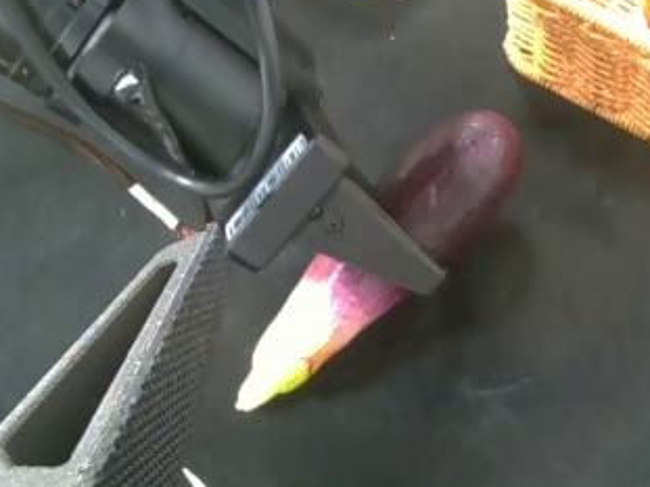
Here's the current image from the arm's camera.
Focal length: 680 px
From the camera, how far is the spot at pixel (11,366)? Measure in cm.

37.6cm

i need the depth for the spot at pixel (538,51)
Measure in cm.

33.6cm

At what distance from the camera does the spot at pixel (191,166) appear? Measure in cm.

23.8cm

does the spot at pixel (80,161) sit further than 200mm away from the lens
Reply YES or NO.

YES

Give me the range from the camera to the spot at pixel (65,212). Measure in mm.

413mm

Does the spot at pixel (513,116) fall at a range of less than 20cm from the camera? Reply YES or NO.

NO

